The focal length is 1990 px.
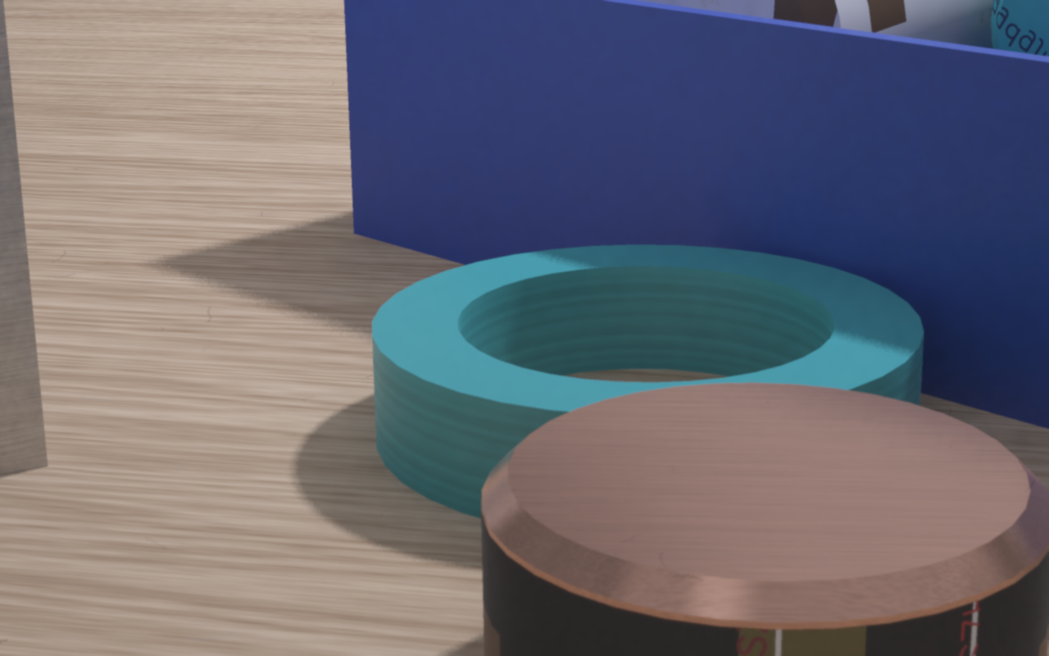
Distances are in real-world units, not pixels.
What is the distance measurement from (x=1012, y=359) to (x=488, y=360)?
111mm

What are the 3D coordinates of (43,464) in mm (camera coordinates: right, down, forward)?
(-95, 27, 396)

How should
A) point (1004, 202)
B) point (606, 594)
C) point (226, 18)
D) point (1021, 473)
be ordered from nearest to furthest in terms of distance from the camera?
point (606, 594), point (1021, 473), point (1004, 202), point (226, 18)

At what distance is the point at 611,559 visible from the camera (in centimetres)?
26.9

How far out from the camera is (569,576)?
27.1 cm

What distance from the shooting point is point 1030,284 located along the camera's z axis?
40.3cm

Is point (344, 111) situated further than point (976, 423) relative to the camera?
Yes

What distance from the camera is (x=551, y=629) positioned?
27.5 centimetres

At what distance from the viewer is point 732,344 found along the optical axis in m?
0.438

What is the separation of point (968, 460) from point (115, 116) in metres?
0.475

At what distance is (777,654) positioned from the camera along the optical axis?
26.0 centimetres

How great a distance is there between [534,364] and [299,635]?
12.7 cm

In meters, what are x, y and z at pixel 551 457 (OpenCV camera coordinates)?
(0.004, 0.020, 0.303)

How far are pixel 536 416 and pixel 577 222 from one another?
0.144 meters

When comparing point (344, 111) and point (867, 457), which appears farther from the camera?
point (344, 111)

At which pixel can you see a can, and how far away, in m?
(763, 530), 0.276 m

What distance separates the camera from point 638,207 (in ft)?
1.565

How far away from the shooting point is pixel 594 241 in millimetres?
490
